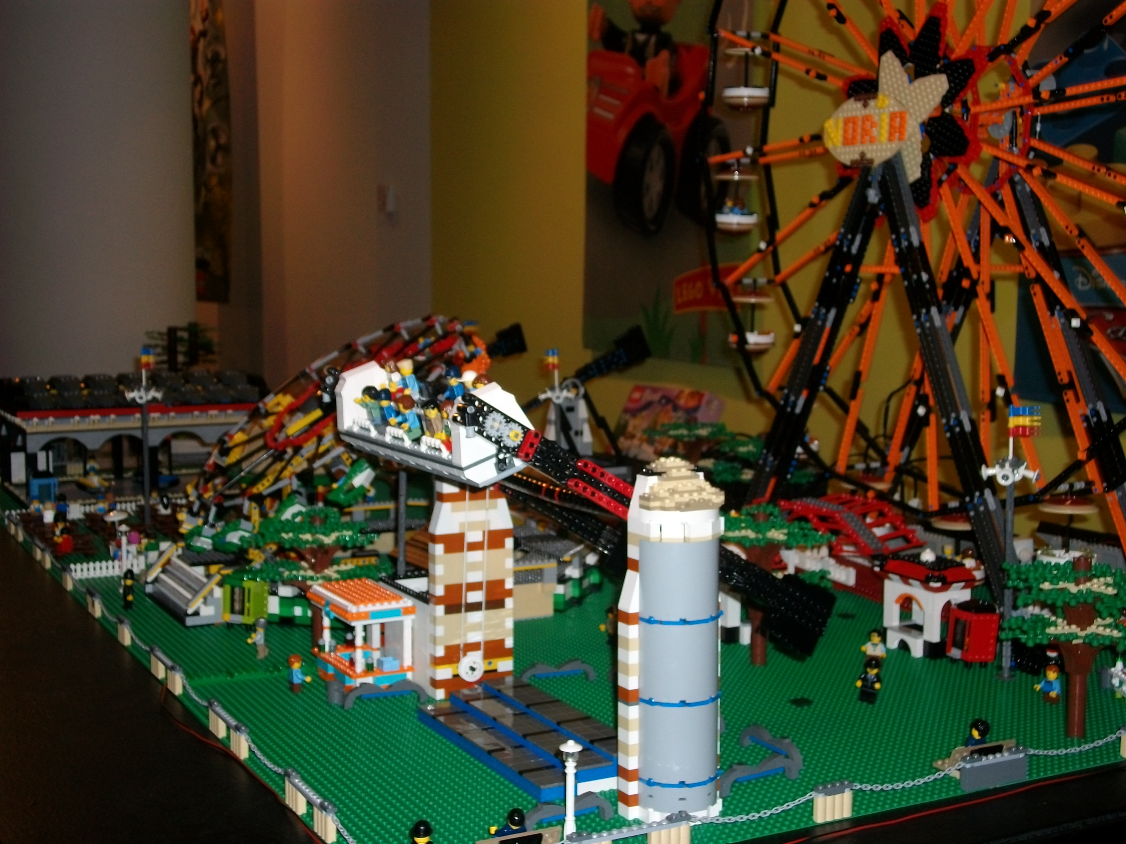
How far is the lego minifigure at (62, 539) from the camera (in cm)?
221.3
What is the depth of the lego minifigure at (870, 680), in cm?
152.6
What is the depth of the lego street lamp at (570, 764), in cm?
114.7
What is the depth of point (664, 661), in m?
1.192
